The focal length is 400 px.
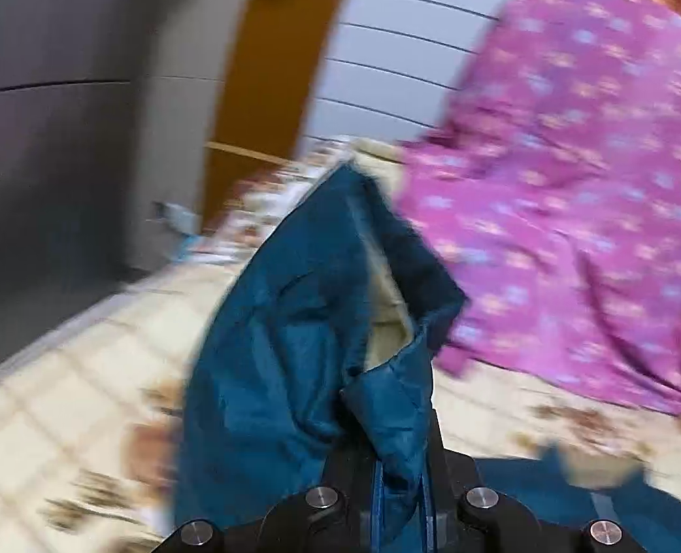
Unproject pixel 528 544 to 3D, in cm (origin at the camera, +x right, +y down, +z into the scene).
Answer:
(3.2, 4.6, 5.3)

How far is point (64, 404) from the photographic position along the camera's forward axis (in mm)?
359

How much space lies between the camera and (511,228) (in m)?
0.73

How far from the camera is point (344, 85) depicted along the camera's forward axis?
1.07m

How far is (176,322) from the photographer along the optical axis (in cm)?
52.1

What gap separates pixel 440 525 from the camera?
0.211 feet

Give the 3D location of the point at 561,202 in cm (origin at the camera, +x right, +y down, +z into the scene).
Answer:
(52.5, -19.4, 86.0)

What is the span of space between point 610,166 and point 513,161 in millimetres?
250

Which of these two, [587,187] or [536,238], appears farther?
[587,187]

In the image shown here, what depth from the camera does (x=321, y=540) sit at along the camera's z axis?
63 millimetres

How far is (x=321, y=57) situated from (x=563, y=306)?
919mm

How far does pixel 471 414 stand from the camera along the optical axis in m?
0.52

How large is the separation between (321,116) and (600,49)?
0.78 meters

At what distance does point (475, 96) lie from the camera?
0.83m

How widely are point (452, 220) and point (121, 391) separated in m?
0.61

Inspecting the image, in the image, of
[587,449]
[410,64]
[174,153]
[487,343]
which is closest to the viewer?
[587,449]

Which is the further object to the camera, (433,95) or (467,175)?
(433,95)

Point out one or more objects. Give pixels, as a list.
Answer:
- grey cabinet [49, 95]
